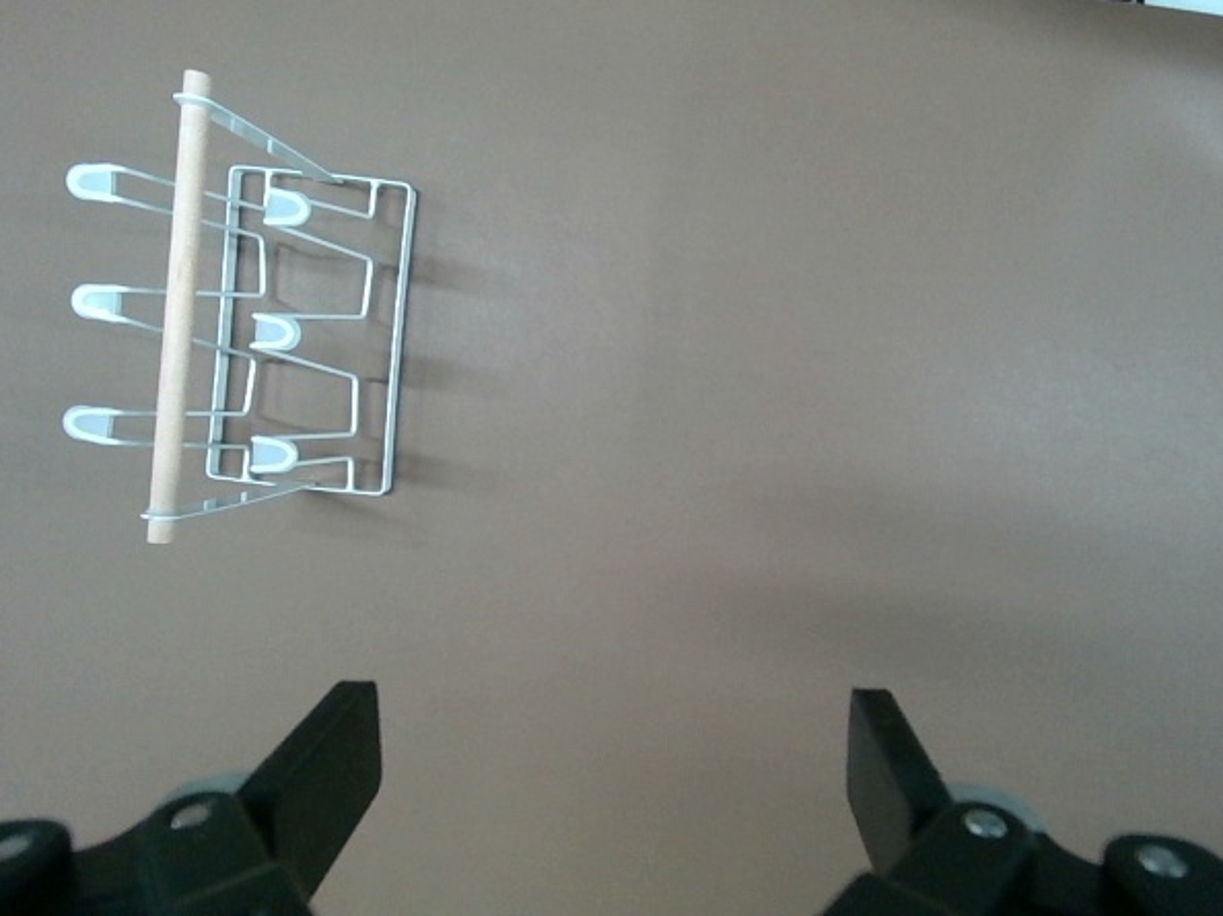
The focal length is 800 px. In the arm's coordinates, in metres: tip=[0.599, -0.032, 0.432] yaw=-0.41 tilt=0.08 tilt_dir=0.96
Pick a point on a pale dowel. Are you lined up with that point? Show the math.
Pale dowel: at (194, 122)
Where the gripper would land: (644, 508)
Offset right in the image ≈ -0.228 m
Offset up in the image ≈ 0.225 m
Image right, in the arm's axes = (cos(yaw), sin(yaw)) = (cos(-0.41), sin(-0.41)) = (0.917, -0.399)
Image up, in the arm's axes = (-sin(yaw), cos(yaw)) = (0.399, 0.917)
Move = offset right × image right + offset up × image up = -0.228 × (0.917, -0.399) + 0.225 × (0.399, 0.917) = (-0.119, 0.297) m
Goal = tip + move = (0.599, -0.032) + (-0.119, 0.297) = (0.480, 0.265) m
Distance to move = √((-0.119)² + 0.297²) = 0.320 m
Lined up (within 0.02 m)? 0.320 ≥ 0.02, so no
